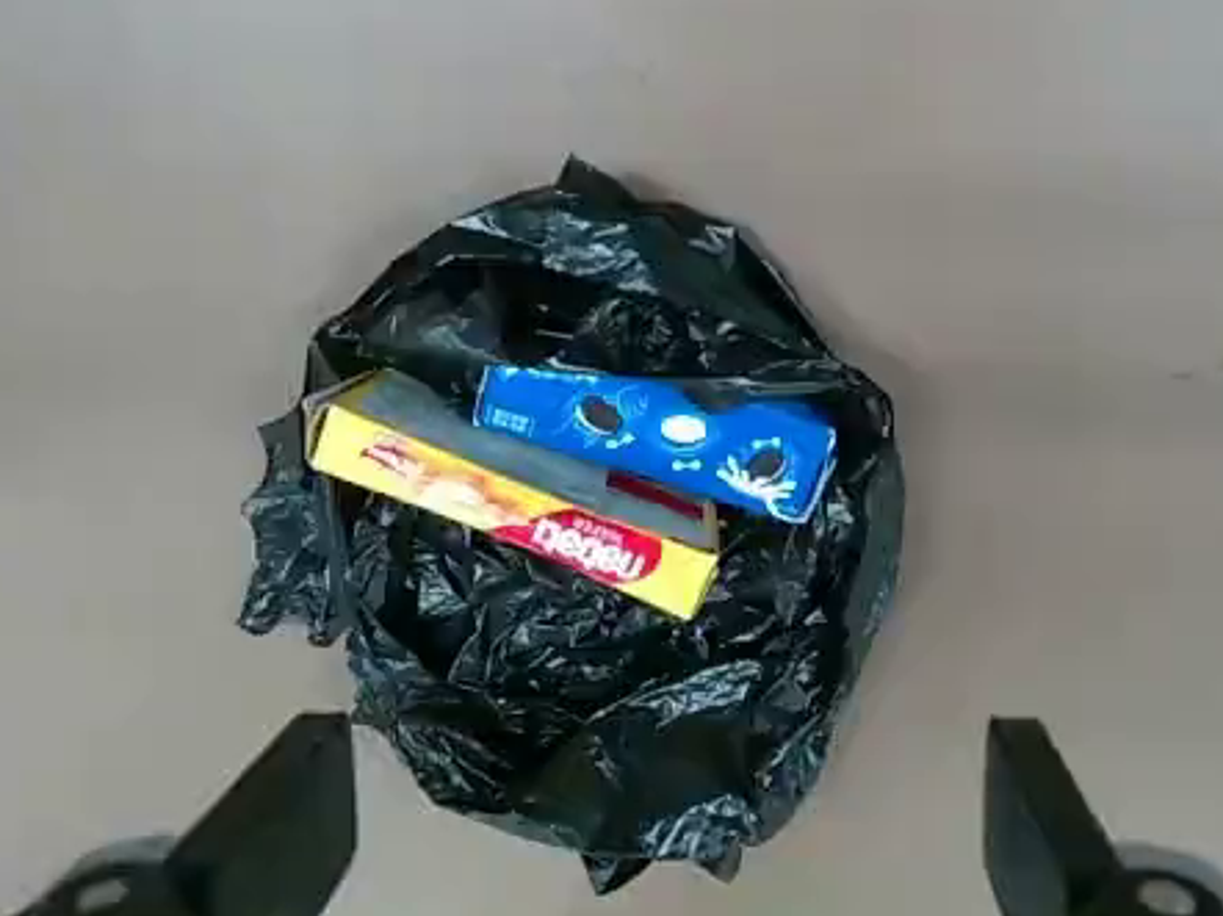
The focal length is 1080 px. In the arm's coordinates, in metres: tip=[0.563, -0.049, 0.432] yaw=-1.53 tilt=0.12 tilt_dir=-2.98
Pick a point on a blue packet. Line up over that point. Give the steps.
Blue packet: pixel (756, 455)
Going straight down, the gripper lands at: (715, 310)
Offset right in the picture ≈ 0.019 m
Offset up in the picture ≈ -0.077 m
Picture right, in the arm's axes = (cos(yaw), sin(yaw)) = (cos(-1.53), sin(-1.53)) = (0.041, -0.999)
Picture up, in the arm's axes = (-sin(yaw), cos(yaw)) = (0.999, 0.041)
Move = offset right × picture right + offset up × picture up = 0.019 × (0.041, -0.999) + (-0.077) × (0.999, 0.041) = (-0.076, -0.022) m
Target = tip + move = (0.563, -0.049) + (-0.076, -0.022) = (0.487, -0.071) m
Length of the move = √((-0.076)² + (-0.022)²) = 0.079 m
Lined up to begin with (within 0.02 m)? 0.079 ≥ 0.02, so no
